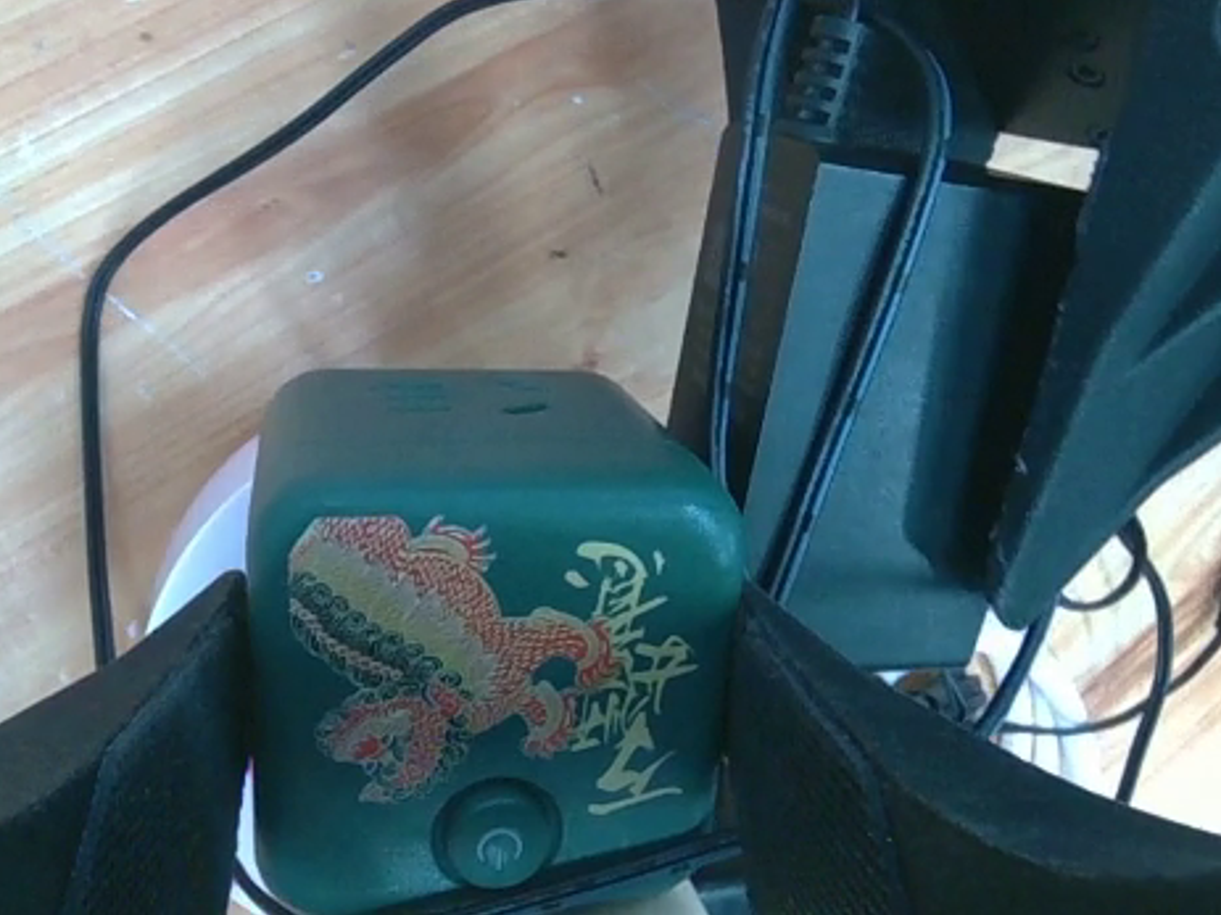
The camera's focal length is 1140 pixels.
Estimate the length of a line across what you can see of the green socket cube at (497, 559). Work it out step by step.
Actual span ~ 6.7 cm
Endpoints: (497, 373), (497, 887)
Apparent span = 887 - 373 = 514 px
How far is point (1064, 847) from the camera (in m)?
0.062
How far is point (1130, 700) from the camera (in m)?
0.296
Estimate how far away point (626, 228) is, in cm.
24.6
